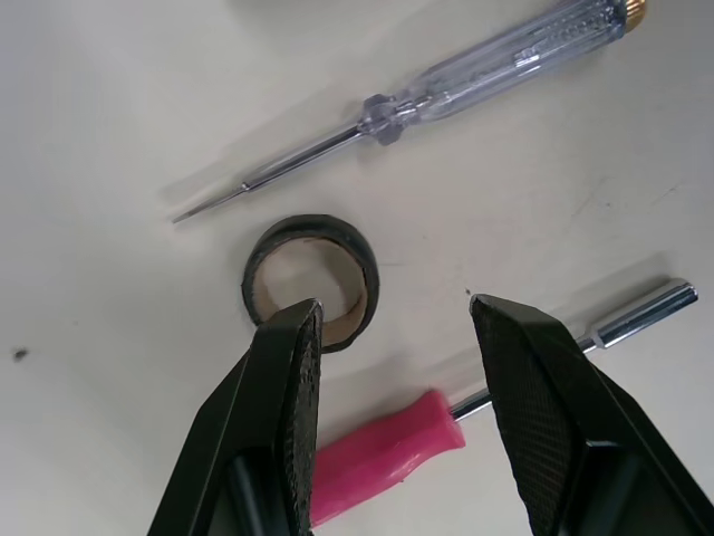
Input: Find the distance between the spot at <652, 17> and the camera. Measure in cm. No need to be exact.
Output: 10 cm
Input: Determine whether the pink-handled driver located at <391, 452> is located at a distance greater than 30 cm from the camera. True or false?
Output: False
Input: Need depth of the small black tape roll located at <311, 281> from the camera. Measure in cm. No need to be exact.
Output: 13 cm
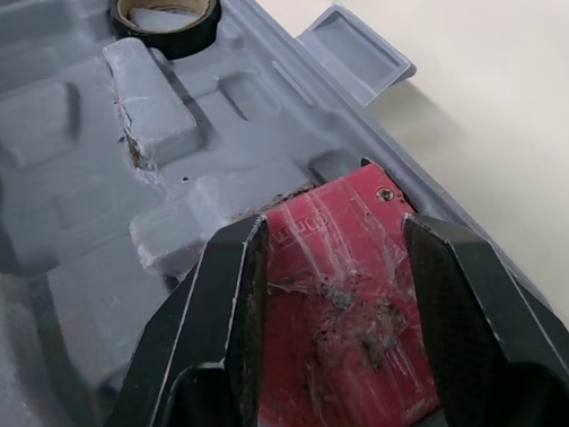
Input: Find the distance between the tape measure located at <346, 328> and the camera. Measure in cm. No need to be exact.
Output: 9 cm
Input: Determine whether the spot at <173, 62> is located at a distance greater than 20 cm from the camera. True or false?
Output: False
Input: Need depth of the spot at <160, 131> from the camera. Measure in cm. No need to be exact.
Output: 13 cm
